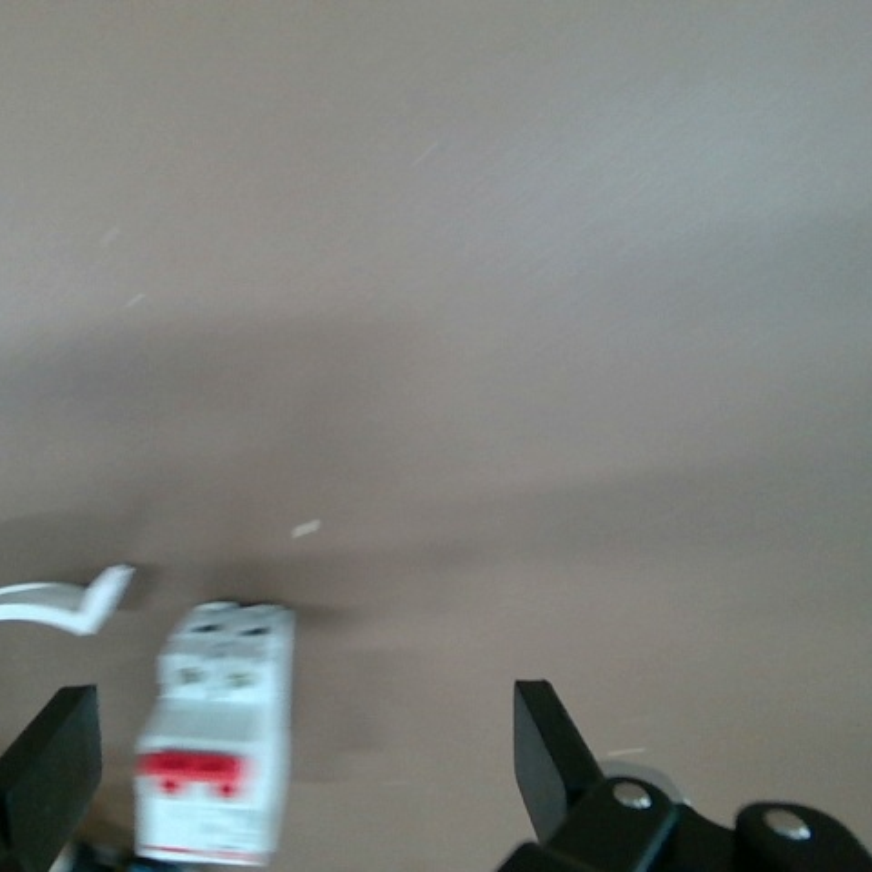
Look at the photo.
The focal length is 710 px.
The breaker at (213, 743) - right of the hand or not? no
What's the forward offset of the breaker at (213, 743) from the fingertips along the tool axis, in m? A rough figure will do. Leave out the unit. 0.06
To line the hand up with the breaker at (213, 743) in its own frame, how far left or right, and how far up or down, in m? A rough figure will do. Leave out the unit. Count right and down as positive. [-0.03, 0.04]
